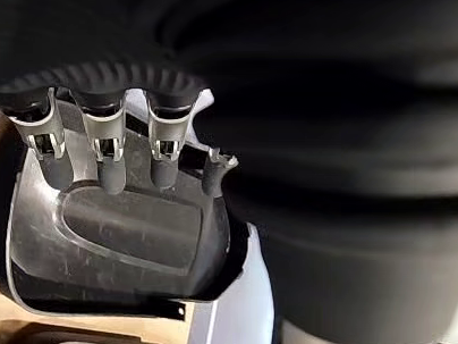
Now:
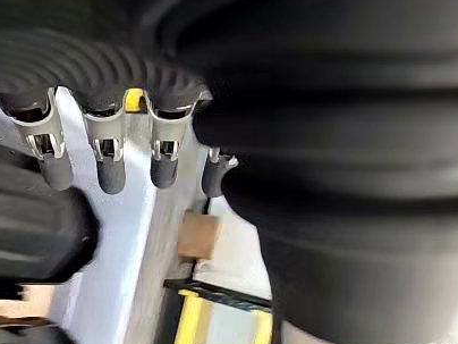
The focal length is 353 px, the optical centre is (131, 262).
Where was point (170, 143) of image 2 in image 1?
on the gripper
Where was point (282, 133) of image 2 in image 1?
on the gripper
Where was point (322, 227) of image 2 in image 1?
on the gripper
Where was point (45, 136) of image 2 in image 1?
on the gripper
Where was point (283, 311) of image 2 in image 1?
on the gripper
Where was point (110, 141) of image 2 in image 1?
on the gripper
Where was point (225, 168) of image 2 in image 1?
on the gripper
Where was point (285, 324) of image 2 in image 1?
on the gripper
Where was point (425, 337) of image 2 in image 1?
on the gripper
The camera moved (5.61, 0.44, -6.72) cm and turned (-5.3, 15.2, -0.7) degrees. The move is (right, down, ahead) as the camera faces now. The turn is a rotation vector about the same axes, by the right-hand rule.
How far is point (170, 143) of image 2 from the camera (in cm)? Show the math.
Same point in image 1: it moves with the camera, so can't triangulate
Depth ≈ 15.5 cm
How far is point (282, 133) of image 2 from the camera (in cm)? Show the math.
Same point in image 1: it moves with the camera, so can't triangulate
Depth ≈ 5.0 cm
